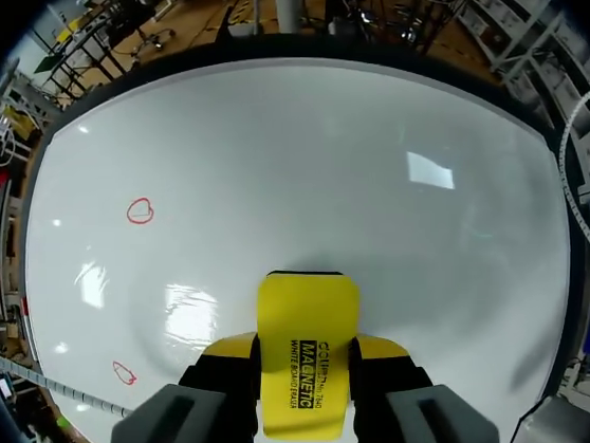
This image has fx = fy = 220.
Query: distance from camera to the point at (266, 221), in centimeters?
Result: Around 14.6 cm
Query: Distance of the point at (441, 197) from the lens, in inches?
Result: Around 5.6 in
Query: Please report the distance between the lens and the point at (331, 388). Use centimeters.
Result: Around 8.2 cm
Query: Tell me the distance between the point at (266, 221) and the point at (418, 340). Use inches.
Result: Around 5.4 in
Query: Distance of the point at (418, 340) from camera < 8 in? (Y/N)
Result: Y
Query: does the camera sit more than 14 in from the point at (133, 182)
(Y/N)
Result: N
